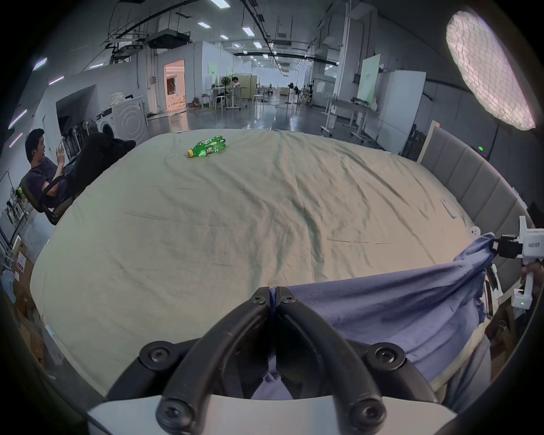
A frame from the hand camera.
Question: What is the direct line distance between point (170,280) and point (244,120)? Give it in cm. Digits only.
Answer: 375

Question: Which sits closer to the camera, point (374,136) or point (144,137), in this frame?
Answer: point (144,137)

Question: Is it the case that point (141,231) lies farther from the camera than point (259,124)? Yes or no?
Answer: No.

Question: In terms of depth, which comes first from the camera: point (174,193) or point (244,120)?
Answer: point (174,193)

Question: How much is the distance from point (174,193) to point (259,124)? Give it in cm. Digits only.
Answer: 315

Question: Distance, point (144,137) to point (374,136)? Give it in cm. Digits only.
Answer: 441

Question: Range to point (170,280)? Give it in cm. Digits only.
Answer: 22

